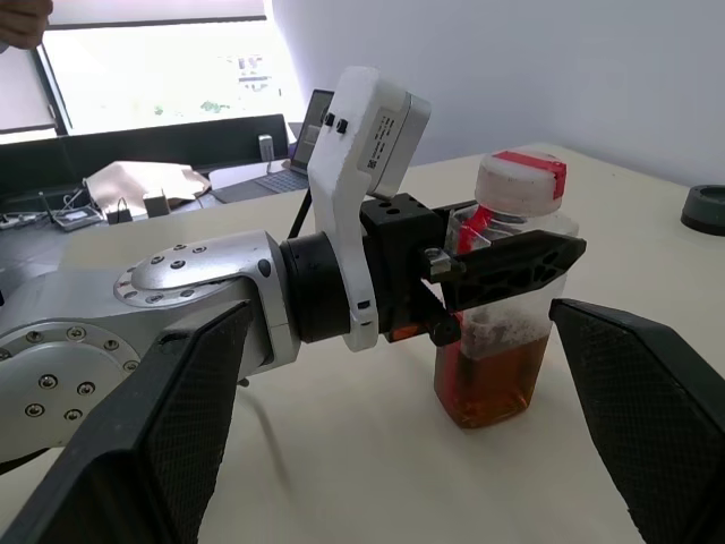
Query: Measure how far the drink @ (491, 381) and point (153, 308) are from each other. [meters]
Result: 0.187
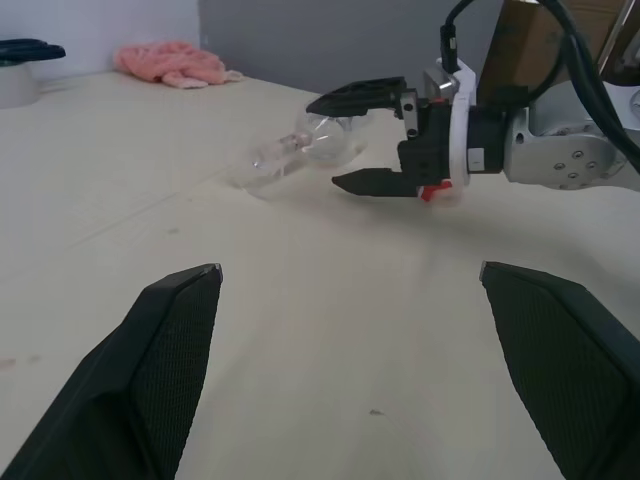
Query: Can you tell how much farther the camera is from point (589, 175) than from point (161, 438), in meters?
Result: 0.183
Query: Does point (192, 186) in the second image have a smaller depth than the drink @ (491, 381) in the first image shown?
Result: no
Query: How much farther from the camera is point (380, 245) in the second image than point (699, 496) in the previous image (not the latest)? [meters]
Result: 0.235
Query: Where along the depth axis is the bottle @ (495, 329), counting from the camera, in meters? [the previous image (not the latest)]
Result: 0.236
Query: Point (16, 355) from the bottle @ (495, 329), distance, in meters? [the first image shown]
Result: 0.211
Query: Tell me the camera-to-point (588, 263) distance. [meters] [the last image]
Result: 0.302
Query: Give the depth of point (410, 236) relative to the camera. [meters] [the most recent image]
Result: 0.310
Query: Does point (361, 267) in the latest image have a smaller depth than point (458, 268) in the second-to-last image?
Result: no
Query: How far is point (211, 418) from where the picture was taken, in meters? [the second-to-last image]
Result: 0.077
